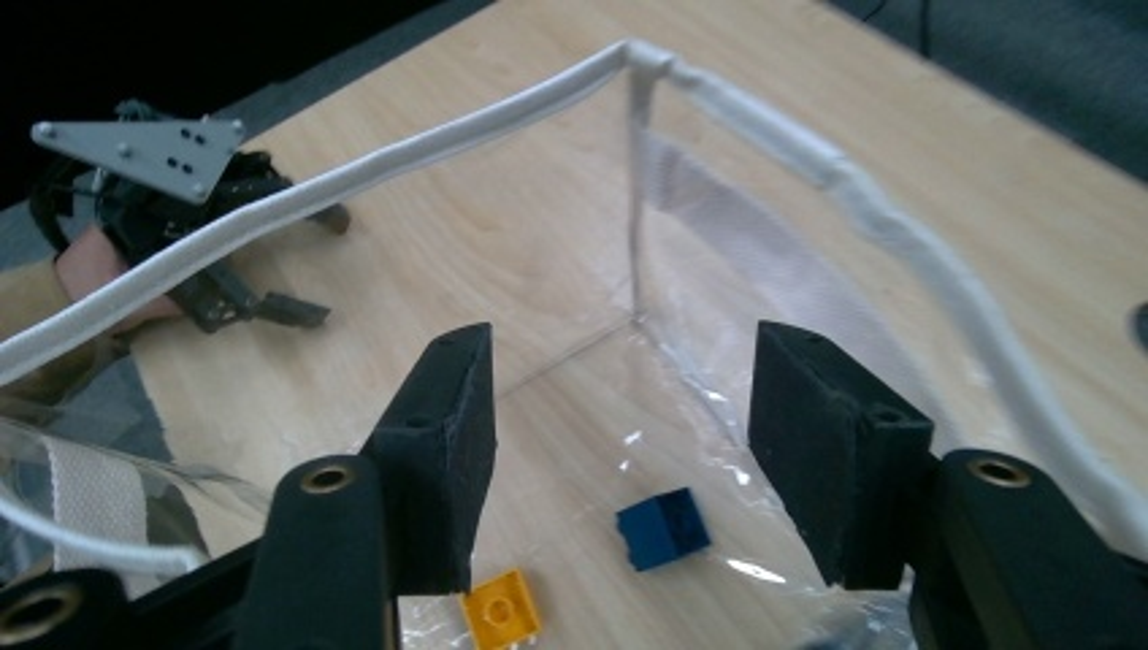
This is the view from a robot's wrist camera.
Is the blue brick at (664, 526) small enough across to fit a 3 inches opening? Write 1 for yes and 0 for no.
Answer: 1
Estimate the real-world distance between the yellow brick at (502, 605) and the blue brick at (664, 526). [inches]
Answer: 3.5
